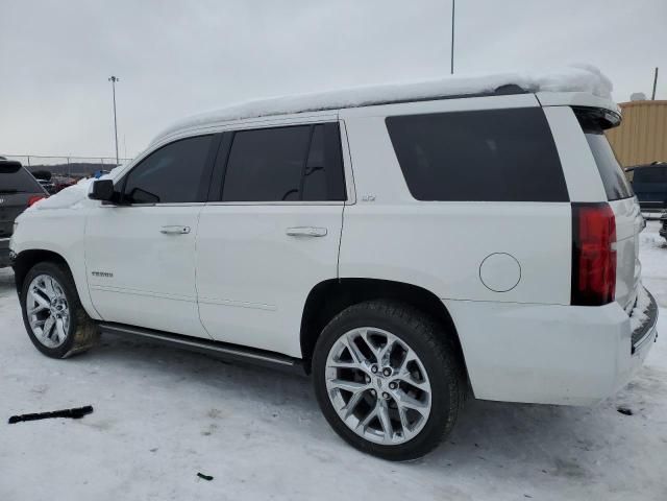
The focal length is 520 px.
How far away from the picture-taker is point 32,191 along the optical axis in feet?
24.3

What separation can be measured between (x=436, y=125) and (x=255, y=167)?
3.94ft

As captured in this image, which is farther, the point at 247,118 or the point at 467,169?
the point at 247,118

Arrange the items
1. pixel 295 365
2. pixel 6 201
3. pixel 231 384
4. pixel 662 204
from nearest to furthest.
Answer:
pixel 295 365
pixel 231 384
pixel 6 201
pixel 662 204

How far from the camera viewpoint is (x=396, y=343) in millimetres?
2748

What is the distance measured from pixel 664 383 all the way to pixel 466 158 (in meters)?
2.53

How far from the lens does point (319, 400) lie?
9.71 feet

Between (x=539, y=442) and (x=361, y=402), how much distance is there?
3.56ft

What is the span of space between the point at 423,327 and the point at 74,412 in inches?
91.5

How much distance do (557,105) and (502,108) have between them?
0.79 feet

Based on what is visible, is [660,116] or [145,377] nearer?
[145,377]

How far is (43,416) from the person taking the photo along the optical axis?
10.7 ft

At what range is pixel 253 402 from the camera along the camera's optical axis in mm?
3535

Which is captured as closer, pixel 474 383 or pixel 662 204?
pixel 474 383

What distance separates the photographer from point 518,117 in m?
2.46

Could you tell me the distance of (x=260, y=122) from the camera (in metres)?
3.30

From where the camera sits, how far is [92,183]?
380 centimetres

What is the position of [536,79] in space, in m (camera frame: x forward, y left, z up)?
(2.48, -0.98, 0.82)

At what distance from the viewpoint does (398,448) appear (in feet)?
8.96

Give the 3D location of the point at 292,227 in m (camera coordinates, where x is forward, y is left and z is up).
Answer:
(2.97, 0.24, 0.13)

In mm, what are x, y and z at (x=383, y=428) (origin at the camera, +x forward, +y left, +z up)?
(2795, -268, -963)

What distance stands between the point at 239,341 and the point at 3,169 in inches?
230

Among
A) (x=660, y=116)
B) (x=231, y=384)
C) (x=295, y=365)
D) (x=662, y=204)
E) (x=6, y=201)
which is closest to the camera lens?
(x=295, y=365)
